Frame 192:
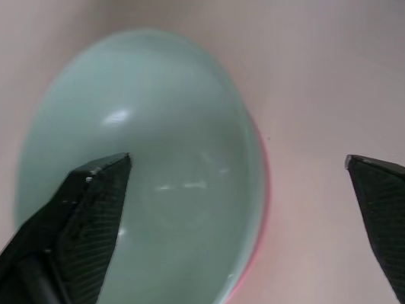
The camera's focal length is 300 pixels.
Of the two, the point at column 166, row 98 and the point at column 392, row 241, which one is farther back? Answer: point at column 166, row 98
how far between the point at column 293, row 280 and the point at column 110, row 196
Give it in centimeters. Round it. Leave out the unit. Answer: 10
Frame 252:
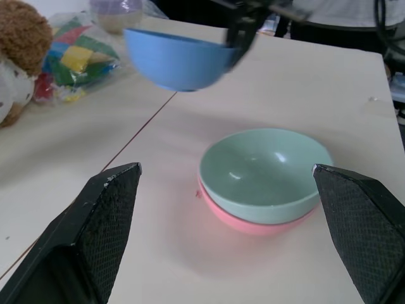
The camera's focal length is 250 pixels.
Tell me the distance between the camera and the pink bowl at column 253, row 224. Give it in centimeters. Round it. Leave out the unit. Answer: 21
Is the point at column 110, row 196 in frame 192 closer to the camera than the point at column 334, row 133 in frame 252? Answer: Yes.
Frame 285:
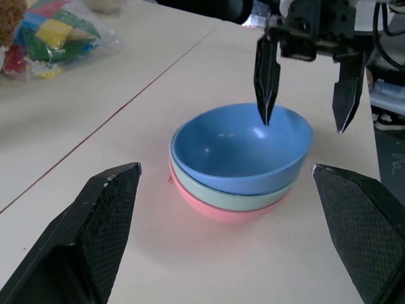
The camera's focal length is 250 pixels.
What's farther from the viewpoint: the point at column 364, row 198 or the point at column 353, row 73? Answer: point at column 353, row 73
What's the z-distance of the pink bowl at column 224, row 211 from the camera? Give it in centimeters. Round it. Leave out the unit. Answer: 21
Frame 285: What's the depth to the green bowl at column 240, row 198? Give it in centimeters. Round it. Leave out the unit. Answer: 20
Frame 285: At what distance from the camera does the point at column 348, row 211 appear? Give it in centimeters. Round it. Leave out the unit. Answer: 8
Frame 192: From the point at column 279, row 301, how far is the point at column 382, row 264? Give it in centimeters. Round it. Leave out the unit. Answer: 7
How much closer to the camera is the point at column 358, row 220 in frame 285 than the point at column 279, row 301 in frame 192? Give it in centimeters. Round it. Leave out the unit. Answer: 7
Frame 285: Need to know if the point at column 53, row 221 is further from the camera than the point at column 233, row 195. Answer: No.
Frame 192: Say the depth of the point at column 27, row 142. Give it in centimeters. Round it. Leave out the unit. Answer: 14
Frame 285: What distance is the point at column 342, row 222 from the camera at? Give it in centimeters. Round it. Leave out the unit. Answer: 8
